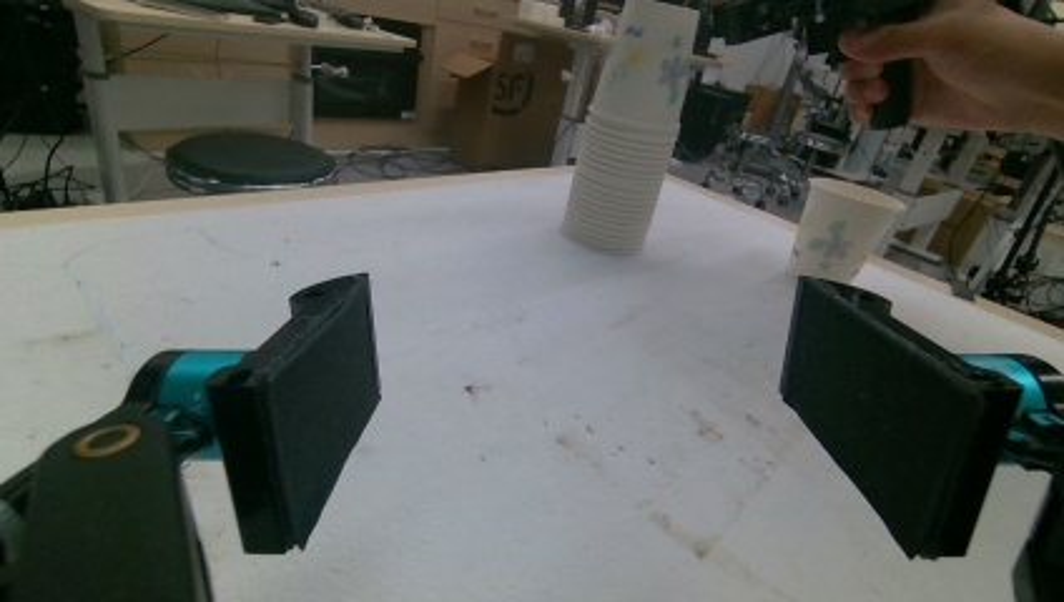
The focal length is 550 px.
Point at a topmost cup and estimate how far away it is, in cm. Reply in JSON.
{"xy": [641, 91], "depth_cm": 38.8}
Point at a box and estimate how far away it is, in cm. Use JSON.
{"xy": [510, 86], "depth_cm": 264.2}
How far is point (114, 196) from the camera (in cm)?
151.7
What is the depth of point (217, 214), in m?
0.369
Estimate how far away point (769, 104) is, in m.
4.151
